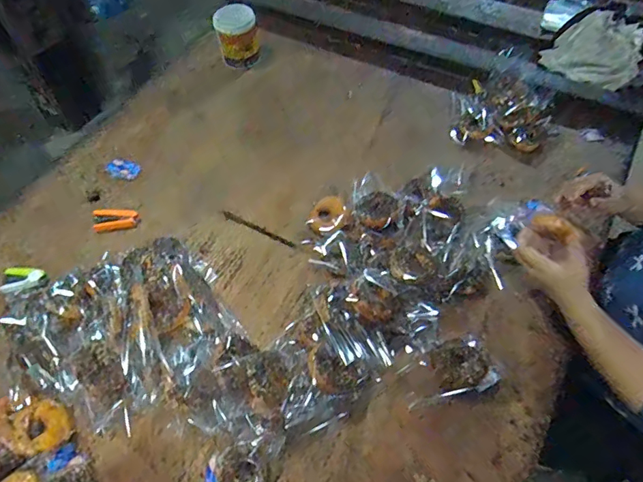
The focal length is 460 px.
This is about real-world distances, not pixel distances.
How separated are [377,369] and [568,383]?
1.114 ft

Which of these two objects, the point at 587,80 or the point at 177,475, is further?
the point at 587,80

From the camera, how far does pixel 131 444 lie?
2.569 ft

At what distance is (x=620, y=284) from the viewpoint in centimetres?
87.2

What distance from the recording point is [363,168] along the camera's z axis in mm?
1180

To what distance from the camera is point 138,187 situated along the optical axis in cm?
107.5

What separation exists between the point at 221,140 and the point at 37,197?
1.499 ft

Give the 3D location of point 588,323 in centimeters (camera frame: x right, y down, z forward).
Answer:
(43.2, 13.4, 75.2)

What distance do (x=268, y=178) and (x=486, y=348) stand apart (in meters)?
0.625

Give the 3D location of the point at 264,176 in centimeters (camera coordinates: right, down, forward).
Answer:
(-14.0, -15.7, 112.8)

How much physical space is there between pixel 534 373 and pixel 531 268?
209mm

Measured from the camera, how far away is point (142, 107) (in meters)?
1.294

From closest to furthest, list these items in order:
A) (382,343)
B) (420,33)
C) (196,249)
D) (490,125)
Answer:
(382,343)
(196,249)
(490,125)
(420,33)

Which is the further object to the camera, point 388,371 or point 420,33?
point 420,33

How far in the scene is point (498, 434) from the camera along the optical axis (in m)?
0.785

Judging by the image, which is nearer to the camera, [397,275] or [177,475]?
[177,475]

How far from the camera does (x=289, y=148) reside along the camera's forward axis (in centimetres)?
116.8

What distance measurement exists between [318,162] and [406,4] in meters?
0.641

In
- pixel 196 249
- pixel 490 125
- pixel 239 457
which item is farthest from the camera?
pixel 490 125

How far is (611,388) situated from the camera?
0.780 metres

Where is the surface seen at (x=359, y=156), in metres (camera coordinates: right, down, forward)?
(0.097, -0.218, 1.188)

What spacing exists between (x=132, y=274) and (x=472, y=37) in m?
1.086

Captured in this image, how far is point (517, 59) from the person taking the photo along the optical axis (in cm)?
120.3
